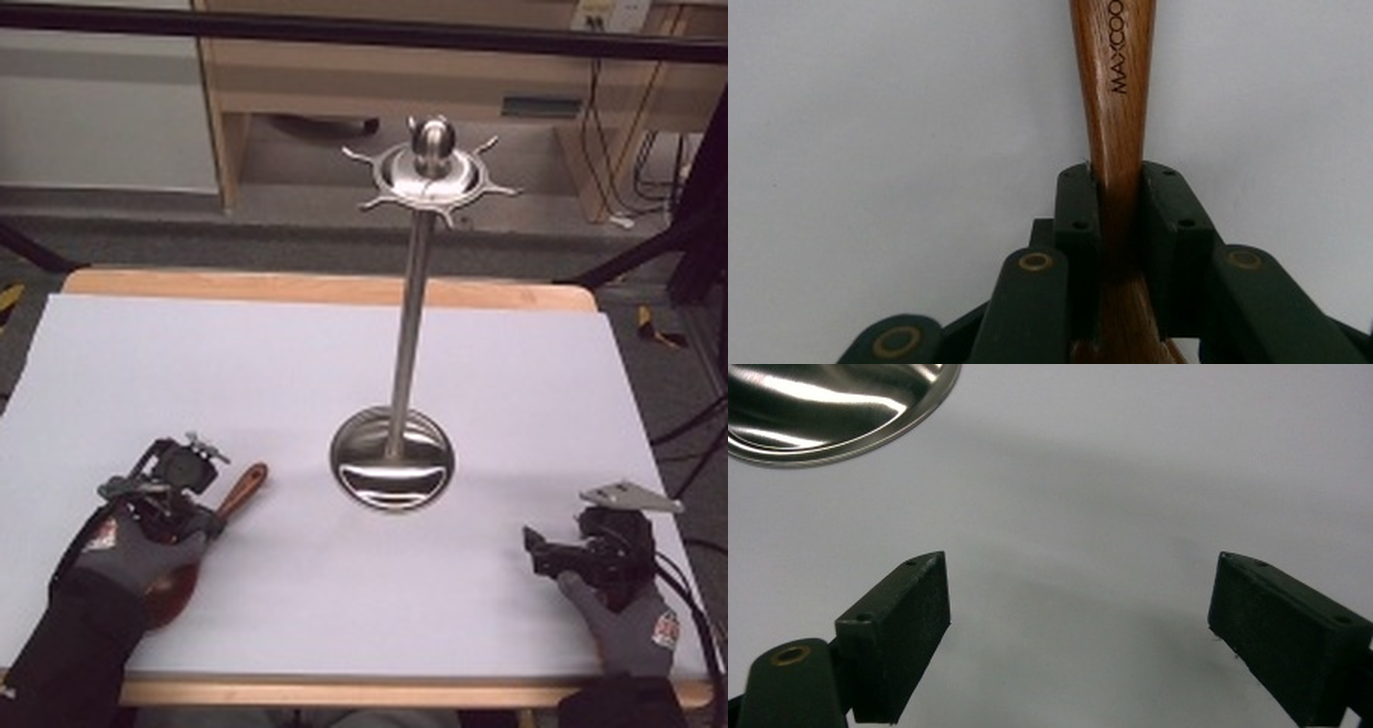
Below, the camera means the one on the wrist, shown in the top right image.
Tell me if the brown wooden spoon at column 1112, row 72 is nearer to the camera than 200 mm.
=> yes
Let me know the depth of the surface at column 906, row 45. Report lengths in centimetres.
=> I'd say 12 cm.
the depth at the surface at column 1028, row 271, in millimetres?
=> That's 68 mm.
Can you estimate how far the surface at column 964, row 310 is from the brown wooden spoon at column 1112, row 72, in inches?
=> Straight line: 3 in.
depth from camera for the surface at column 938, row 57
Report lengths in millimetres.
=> About 119 mm from the camera.
